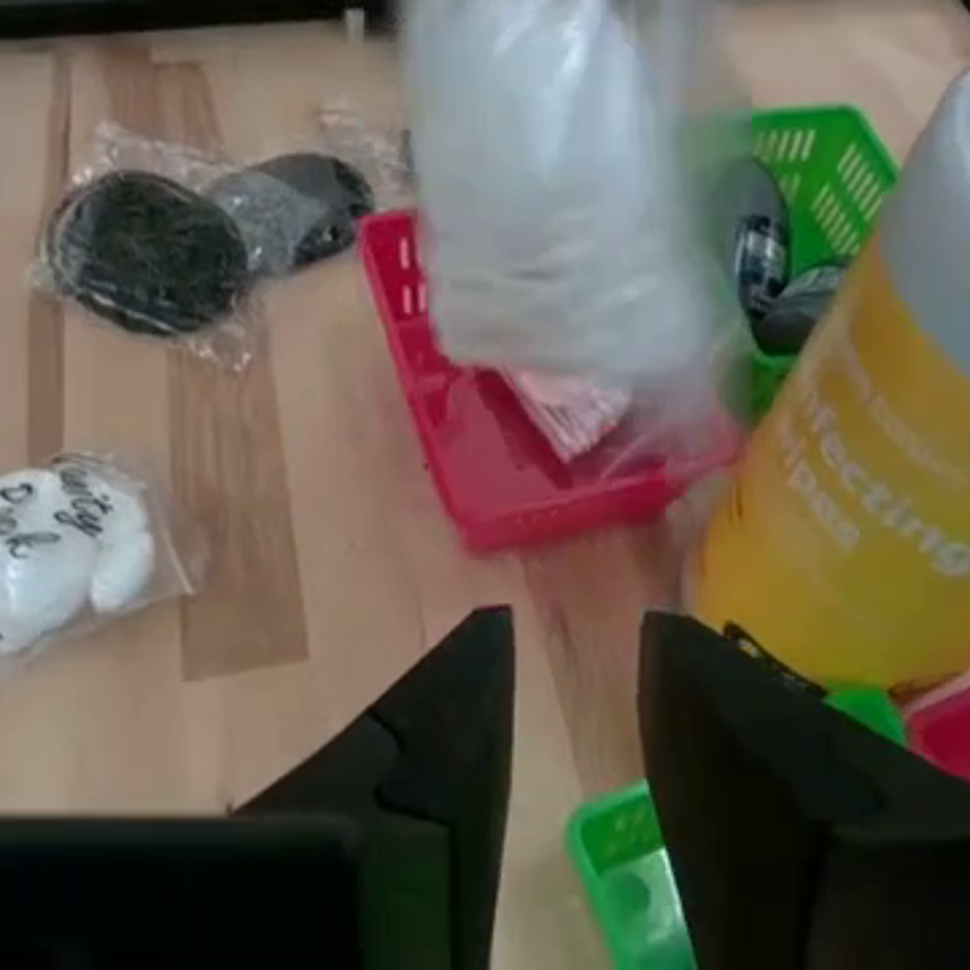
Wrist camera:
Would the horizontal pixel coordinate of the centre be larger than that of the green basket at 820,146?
no
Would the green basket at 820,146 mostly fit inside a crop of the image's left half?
no
